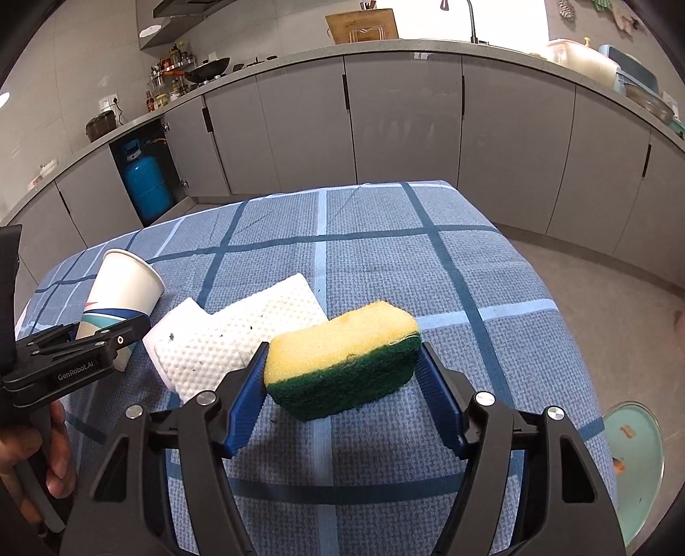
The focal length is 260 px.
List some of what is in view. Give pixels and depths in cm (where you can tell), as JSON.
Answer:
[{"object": "yellow sponge", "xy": [342, 355], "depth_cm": 9.9}, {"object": "teal bin", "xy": [638, 465]}, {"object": "dimpled white foam sponge", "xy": [239, 338], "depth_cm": 13.4}]

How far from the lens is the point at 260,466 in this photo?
112 mm

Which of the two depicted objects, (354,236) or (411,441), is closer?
(411,441)

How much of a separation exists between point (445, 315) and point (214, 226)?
0.272 meters

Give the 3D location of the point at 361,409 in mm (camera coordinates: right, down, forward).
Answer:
(10, 70, 133)

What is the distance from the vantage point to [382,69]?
0.704 meters

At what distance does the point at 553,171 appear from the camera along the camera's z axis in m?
0.676

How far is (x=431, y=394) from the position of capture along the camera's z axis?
0.290ft

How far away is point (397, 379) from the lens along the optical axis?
0.390 ft

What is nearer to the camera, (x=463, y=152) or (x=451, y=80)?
(x=451, y=80)

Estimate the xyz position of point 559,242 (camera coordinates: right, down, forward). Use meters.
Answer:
(0.923, -0.168, 0.841)

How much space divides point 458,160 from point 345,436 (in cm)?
99.1

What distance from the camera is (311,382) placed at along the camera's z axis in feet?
0.316

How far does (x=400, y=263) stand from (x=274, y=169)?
3.907 feet

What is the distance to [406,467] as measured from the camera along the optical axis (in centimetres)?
10.6

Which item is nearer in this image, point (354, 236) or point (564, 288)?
point (354, 236)

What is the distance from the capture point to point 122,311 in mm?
141

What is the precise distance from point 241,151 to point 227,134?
128 millimetres
